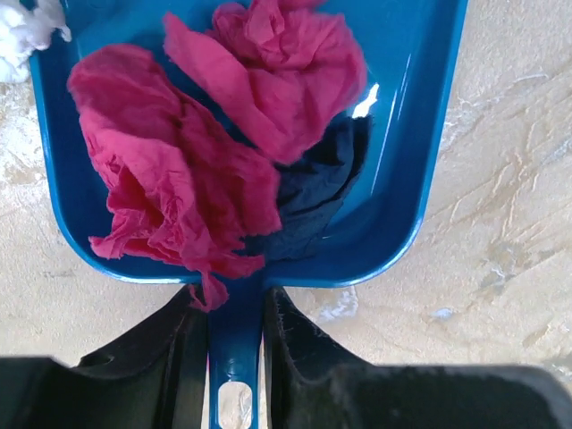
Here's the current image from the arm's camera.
**Question:** Please compute the straight-line distance between the spot at 152,147 and the blue dustpan at 408,179.
**Answer:** 81 millimetres

**Question:** Any idea how far the spot at 87,175 is from the spot at 93,171?
**Answer:** 3 millimetres

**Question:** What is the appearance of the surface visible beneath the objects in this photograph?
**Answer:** A beige, stone-like surface

**Question:** Between the spot at 213,90 and the spot at 515,118, what's the distance?
**Answer:** 107 millimetres

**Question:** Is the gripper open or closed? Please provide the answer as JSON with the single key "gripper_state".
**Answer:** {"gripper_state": "closed"}

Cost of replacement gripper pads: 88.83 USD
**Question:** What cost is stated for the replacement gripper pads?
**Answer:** 88.83 USD

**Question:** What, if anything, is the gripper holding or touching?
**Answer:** The gripper is holding the handle of a blue dustpan.

